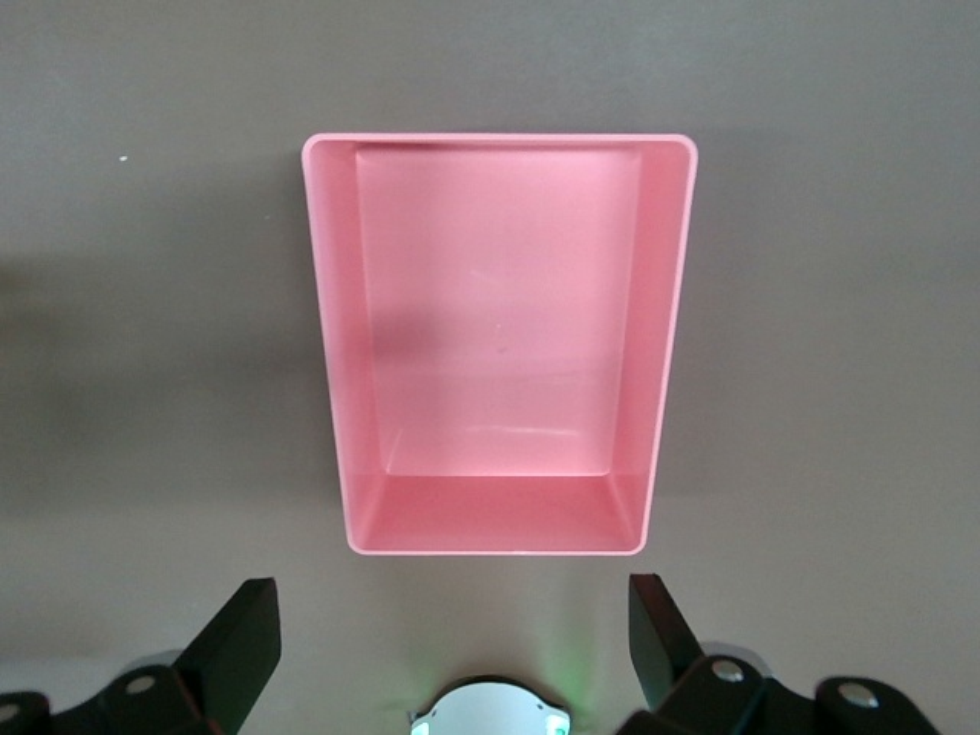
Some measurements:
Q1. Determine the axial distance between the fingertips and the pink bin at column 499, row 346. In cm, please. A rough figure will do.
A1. 36 cm from the fingertips.

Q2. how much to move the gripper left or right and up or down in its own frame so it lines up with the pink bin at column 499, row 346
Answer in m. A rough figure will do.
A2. You'd move 0.02 m to the right and 0.04 m up.

